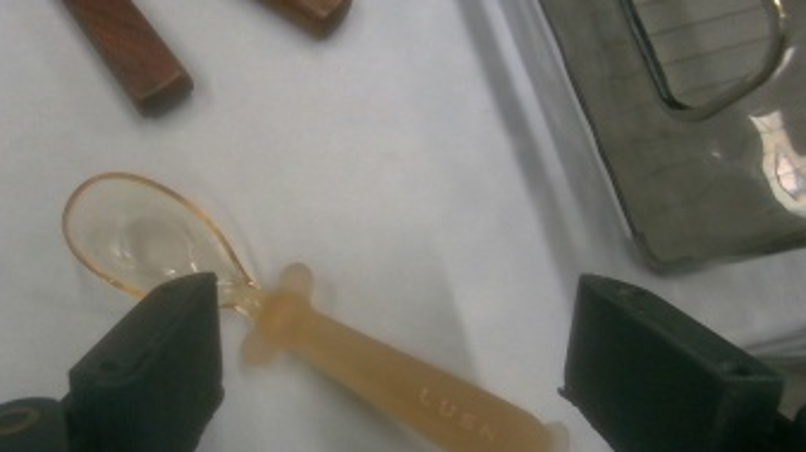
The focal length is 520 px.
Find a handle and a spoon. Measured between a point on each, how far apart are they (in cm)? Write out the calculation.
Handle: pixel (154, 80), depth ≈ 13.3 cm
Spoon: pixel (144, 237), depth ≈ 13.7 cm
Gap in the image plane ≈ 4.1 cm
Depth gap = 13.7 − 13.3 = 0.4 cm
Total distance = √(gap in the image plane² + depth gap²) = √(4.1² + 0.4²) = 4.1 cm
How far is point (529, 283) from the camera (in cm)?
14.4
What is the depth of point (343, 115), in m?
0.147
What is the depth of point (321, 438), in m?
0.132
